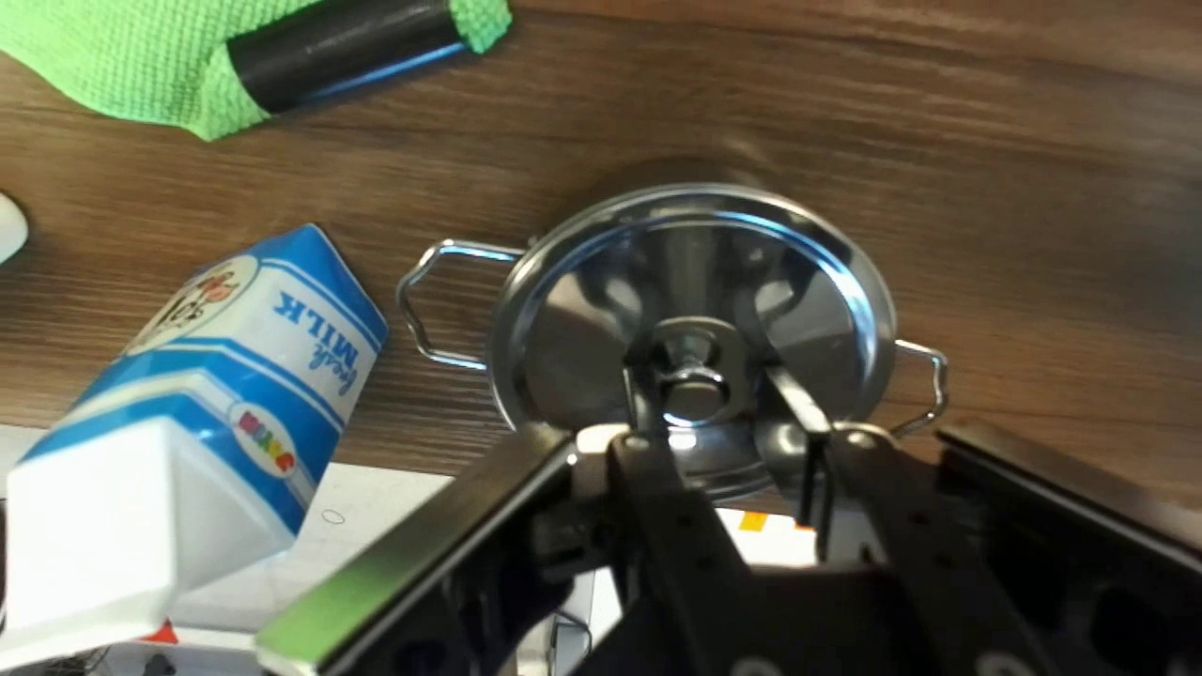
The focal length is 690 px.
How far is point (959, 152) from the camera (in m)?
0.18
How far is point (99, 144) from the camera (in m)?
0.18
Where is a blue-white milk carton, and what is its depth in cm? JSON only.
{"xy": [254, 376], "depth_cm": 14.8}
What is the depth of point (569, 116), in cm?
17.8
